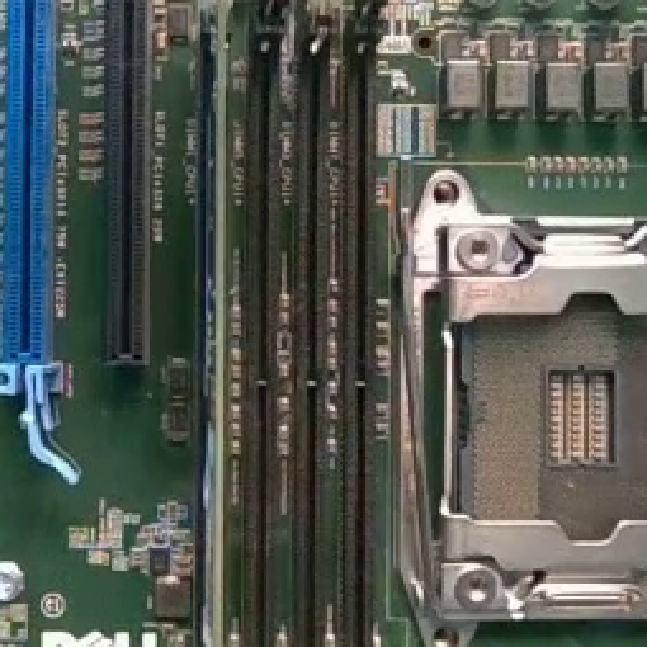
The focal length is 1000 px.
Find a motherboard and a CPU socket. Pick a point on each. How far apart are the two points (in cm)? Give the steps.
Motherboard: pixel (331, 211), depth ≈ 21.2 cm
CPU socket: pixel (579, 409), depth ≈ 21.2 cm
Difference across the image ≈ 6.7 cm
Depth difference = 21.2 - 21.2 = 0.0 cm
Straight-line distance = √(difference across the image² + depth difference²) = √(6.7² + 0.0²) = 6.7 cm
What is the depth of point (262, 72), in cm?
21.2
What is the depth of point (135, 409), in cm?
21.3
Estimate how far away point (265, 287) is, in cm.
21.2
